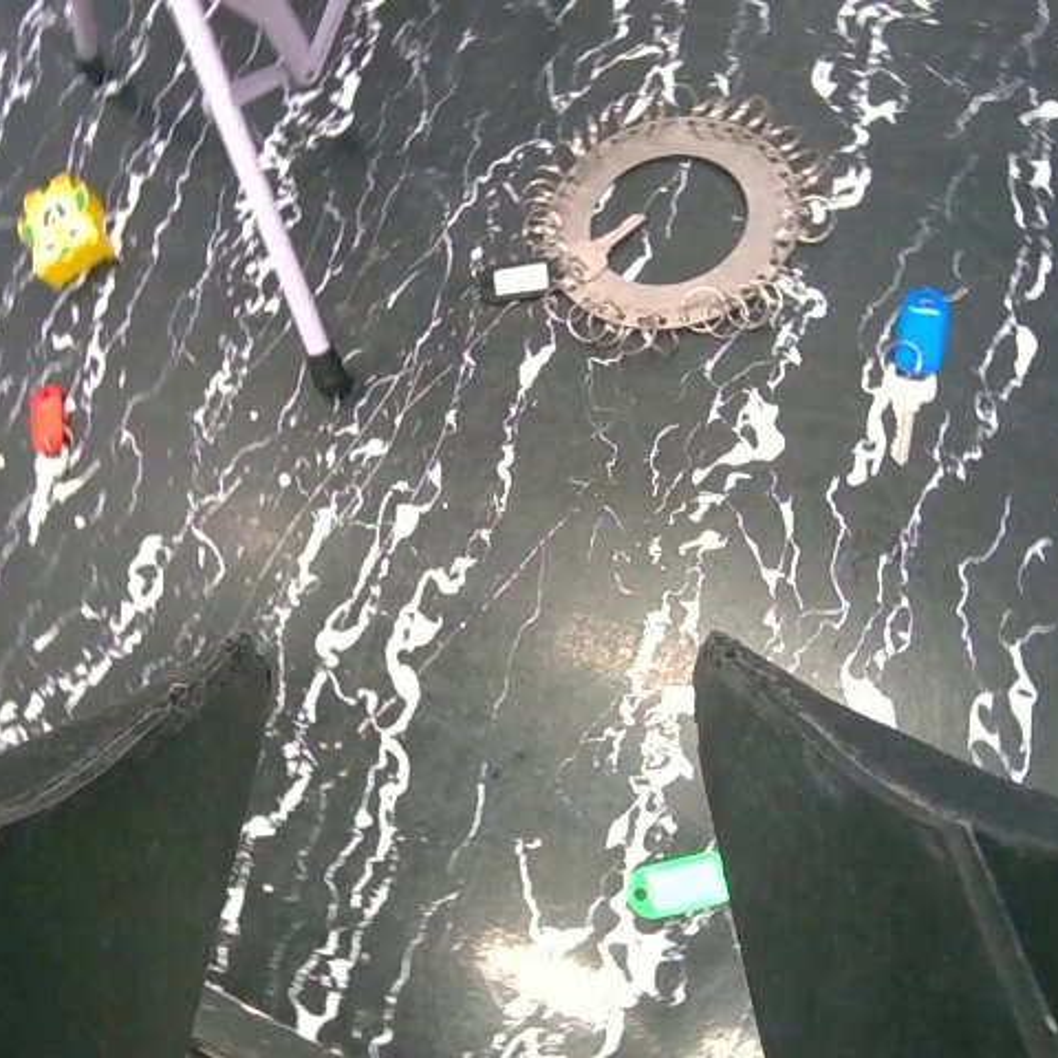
Poking the silver key at (909, 395) so it drifts toward the chunky yellow block at (60, 225): right or left side, as the camera sees it? right
From the camera's view, which side of the chunky yellow block at (60, 225) should I push, right or left, to slide it away from the silver key at (909, 395)? right
Is the blue key at (922, 325) closer to the left or right edge of the photo? right
Suppose the image is cut down the middle and the two halves trade places. Would the blue key at (922, 325) then sit in the right-hand half? no
